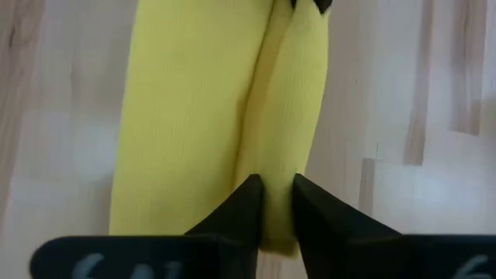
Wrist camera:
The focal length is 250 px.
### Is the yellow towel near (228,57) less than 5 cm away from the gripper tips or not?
No.

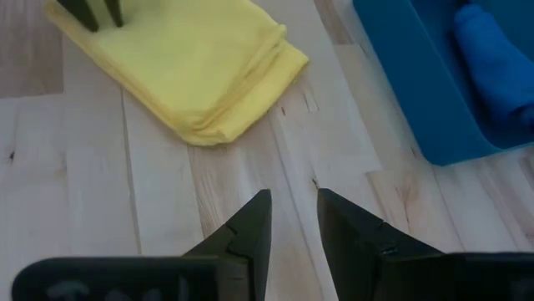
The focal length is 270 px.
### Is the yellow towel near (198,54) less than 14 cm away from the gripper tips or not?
No.

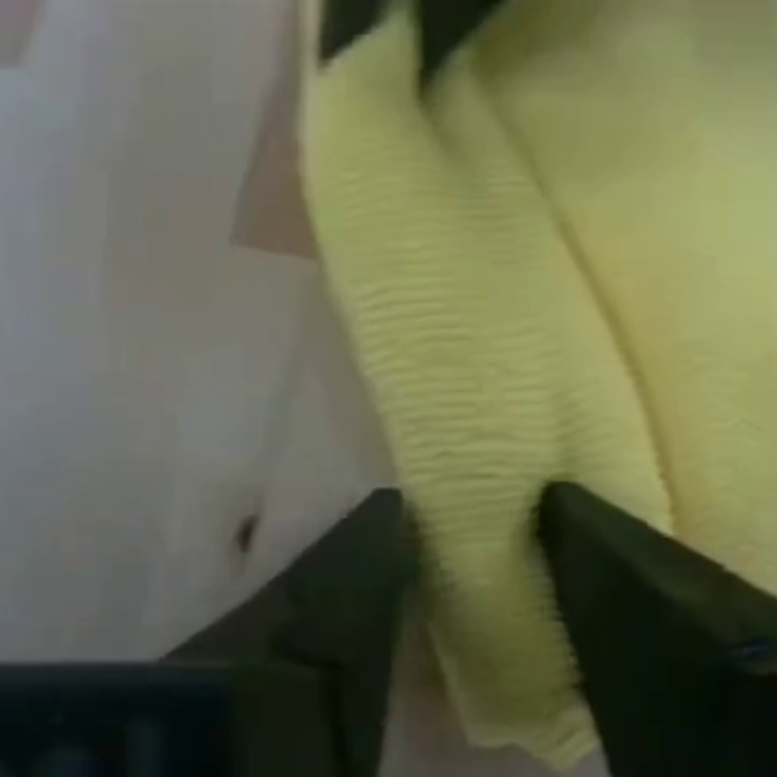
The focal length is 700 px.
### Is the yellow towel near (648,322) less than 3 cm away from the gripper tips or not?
No.

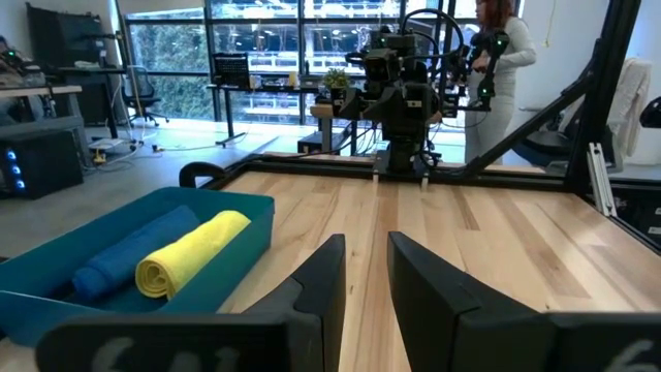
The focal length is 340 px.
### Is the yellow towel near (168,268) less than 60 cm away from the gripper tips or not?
Yes.

